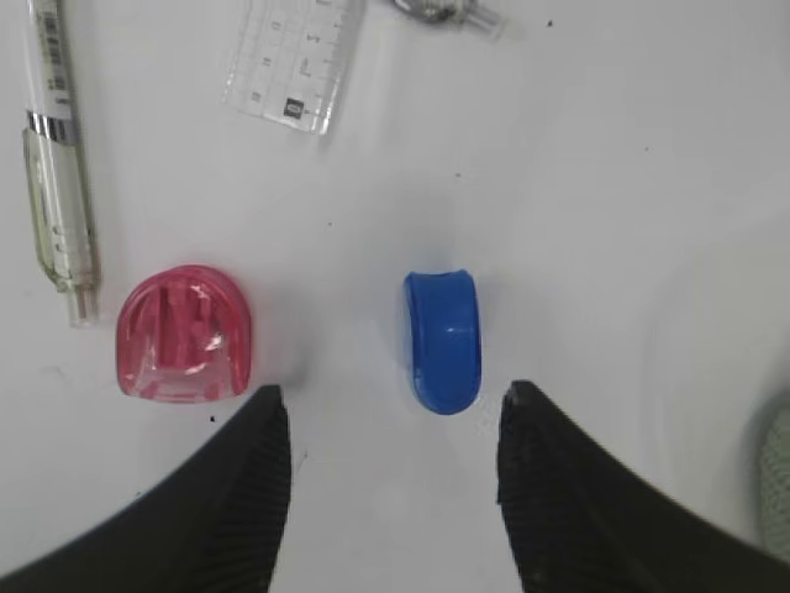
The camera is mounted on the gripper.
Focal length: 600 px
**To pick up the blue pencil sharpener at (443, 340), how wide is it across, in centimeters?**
2.0

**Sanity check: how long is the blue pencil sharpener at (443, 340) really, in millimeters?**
40

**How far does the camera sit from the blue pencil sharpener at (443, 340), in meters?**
0.164

